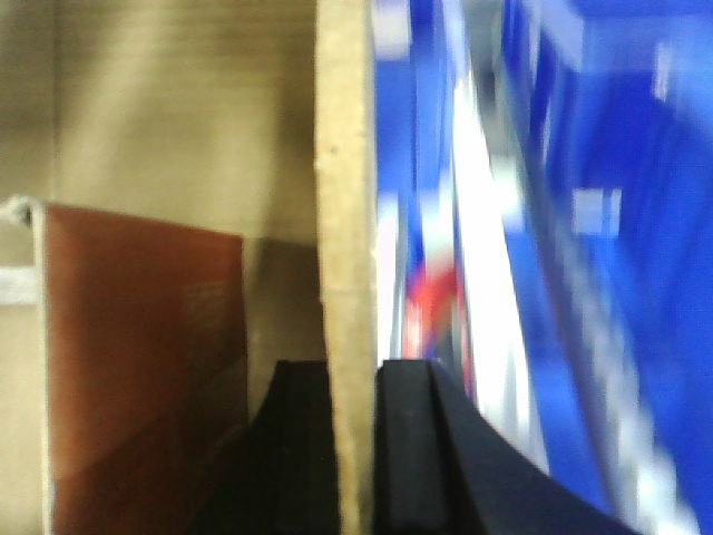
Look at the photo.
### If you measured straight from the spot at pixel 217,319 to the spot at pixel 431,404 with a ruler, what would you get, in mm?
110 millimeters

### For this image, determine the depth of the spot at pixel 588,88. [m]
0.42 meters

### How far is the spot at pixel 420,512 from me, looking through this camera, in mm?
73 millimeters

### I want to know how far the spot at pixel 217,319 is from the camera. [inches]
7 inches

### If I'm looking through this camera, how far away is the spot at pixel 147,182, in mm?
256 millimeters

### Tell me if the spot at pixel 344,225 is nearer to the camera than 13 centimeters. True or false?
true

